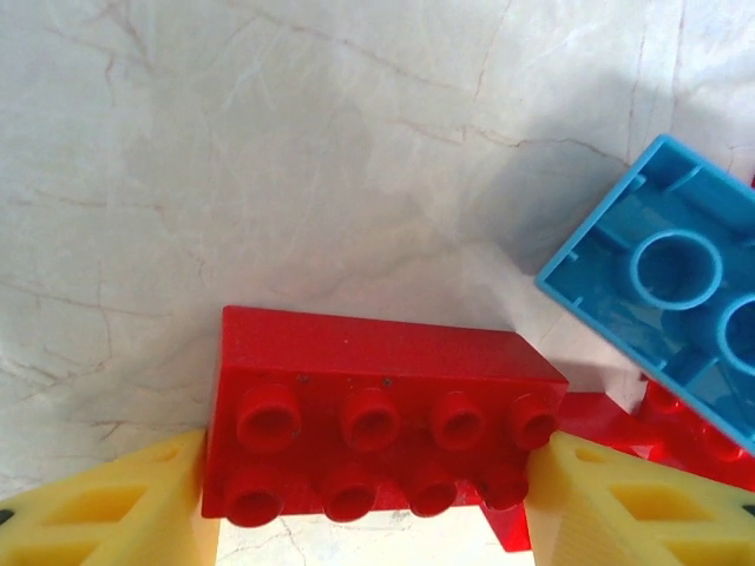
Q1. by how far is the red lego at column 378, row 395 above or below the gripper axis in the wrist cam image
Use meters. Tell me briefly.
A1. Should be 0.025 m up.

